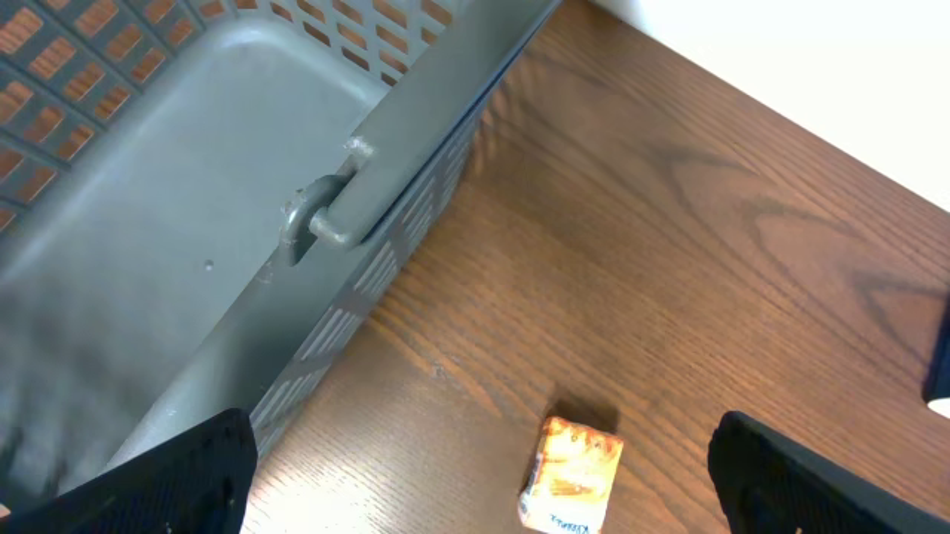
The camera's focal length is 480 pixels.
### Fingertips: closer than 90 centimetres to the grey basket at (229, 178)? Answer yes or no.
yes

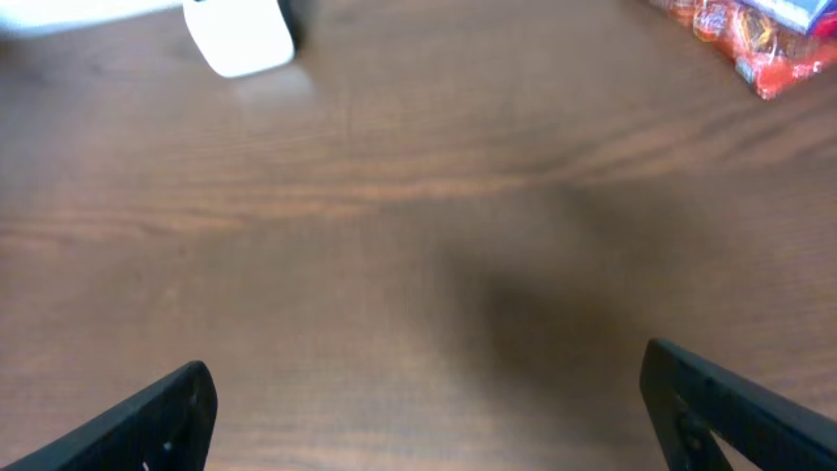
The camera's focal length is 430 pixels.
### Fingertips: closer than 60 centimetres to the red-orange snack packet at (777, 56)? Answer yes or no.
yes

